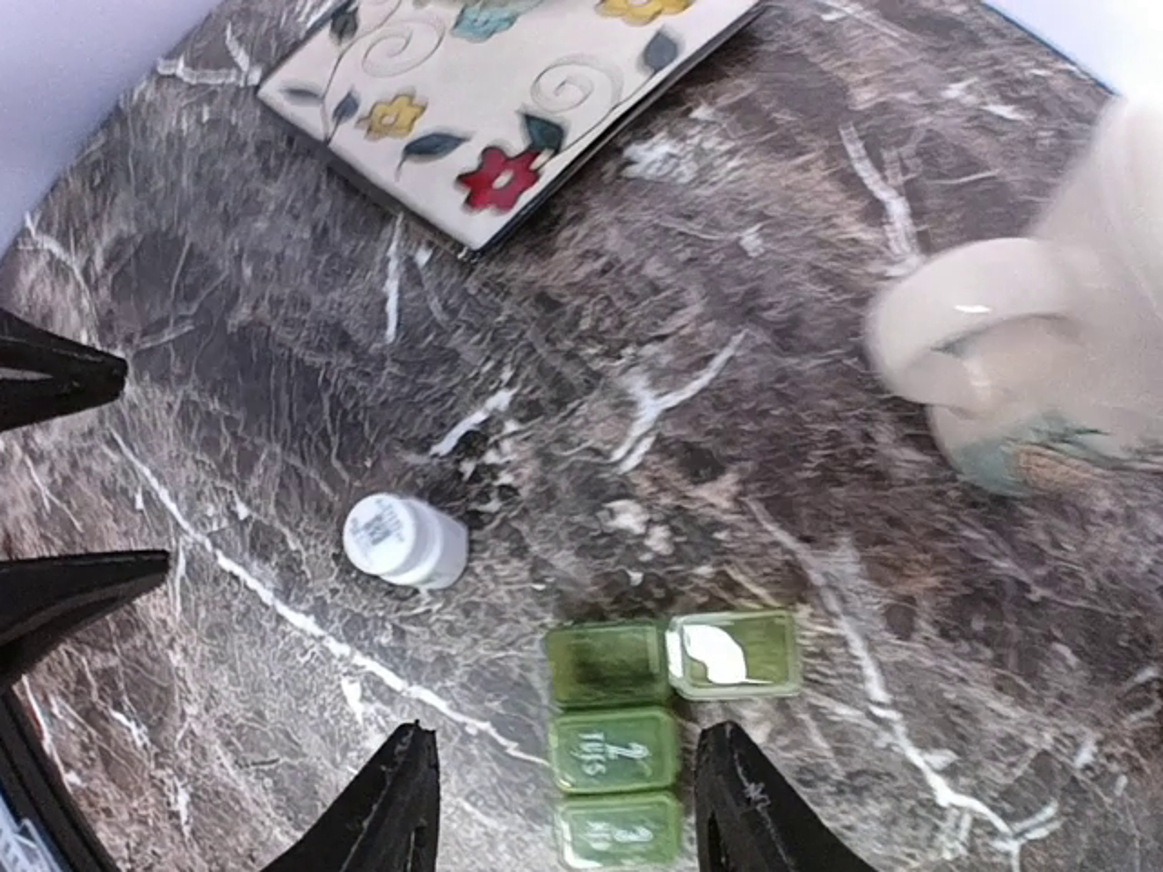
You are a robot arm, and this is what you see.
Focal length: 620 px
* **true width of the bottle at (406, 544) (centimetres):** 2.8
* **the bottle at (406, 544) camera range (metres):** 0.184
